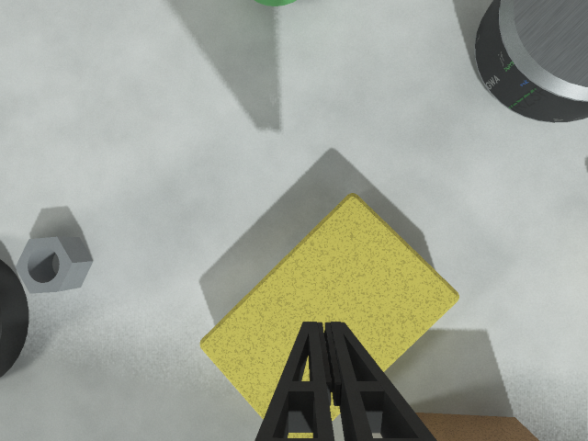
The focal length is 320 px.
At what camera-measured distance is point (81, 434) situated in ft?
0.644

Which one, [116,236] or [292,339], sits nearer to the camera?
[292,339]

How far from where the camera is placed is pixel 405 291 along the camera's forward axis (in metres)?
0.154

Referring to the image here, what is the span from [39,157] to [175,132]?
0.095 metres

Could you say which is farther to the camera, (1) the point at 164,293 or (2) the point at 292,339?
(1) the point at 164,293

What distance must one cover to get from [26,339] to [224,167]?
169mm

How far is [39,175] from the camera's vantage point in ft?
0.689

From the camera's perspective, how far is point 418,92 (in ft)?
0.609

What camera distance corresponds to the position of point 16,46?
0.218 meters

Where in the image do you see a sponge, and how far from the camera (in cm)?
(327, 288), 15.8 cm

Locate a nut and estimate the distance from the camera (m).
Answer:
(42, 267), 0.198 m

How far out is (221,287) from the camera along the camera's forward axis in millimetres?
192

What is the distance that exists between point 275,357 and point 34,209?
18.4 centimetres

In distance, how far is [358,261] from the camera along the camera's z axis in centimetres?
15.7

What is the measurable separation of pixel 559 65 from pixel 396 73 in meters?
0.076

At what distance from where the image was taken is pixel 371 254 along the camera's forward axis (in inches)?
6.17

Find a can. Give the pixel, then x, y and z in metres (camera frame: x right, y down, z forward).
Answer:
(536, 57), at (0.111, -0.075, 0.146)

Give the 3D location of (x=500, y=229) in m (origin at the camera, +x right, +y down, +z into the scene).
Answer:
(0.114, 0.005, 0.176)

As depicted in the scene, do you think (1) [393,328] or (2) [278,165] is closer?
(1) [393,328]

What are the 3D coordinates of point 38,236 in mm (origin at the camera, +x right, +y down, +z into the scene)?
(-166, 10, 208)
